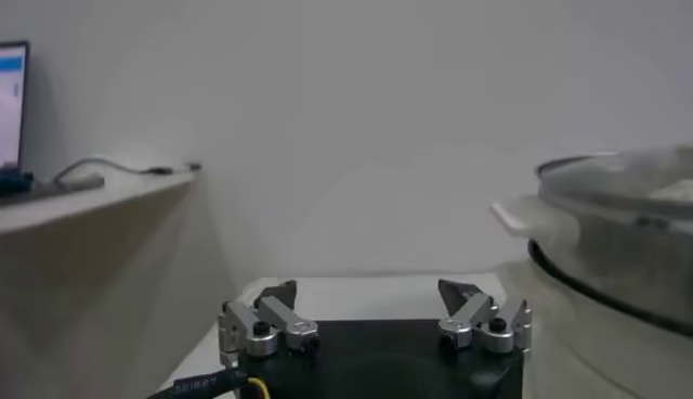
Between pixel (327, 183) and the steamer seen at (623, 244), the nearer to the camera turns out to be the steamer seen at (623, 244).
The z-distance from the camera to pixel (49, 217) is 37.1cm.
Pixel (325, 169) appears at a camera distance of 62.4cm.
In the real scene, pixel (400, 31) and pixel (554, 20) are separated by 23.2cm, point to point.
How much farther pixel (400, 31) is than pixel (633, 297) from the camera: 35.1cm.
